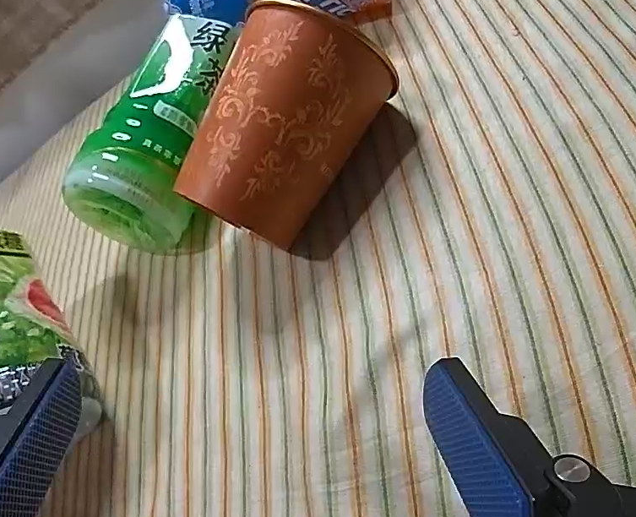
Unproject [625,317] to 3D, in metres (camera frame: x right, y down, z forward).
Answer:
(0.093, 0.019, 0.137)

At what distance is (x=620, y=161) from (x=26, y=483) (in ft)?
0.627

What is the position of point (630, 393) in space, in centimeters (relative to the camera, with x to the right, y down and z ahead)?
(9.1, 3.9, 12.7)

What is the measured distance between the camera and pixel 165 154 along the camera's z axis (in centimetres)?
22.5

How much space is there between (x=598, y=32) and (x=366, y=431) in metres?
0.183

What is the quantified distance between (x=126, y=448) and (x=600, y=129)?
235 mm

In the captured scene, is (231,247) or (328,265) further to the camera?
(231,247)

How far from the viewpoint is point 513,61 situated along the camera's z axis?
0.200 metres

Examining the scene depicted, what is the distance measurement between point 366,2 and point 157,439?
0.232 meters

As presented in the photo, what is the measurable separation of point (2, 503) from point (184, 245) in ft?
0.644

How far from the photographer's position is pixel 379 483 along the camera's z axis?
154 millimetres

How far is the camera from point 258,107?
18.0 centimetres

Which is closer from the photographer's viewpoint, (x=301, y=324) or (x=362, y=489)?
(x=362, y=489)

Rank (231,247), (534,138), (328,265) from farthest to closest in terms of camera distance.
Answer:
(231,247), (328,265), (534,138)

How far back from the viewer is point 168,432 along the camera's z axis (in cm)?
20.5

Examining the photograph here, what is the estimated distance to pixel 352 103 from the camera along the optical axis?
19.0 cm

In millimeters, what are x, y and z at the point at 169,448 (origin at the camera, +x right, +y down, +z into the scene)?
(-60, 80, 201)

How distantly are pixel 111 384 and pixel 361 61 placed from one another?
18.8cm

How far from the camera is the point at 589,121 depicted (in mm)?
170

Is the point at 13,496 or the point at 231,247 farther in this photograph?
the point at 231,247

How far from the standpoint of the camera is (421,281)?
0.592 ft

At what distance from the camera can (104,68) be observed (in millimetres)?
427

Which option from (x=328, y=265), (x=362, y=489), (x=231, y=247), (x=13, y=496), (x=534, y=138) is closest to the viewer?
(x=13, y=496)
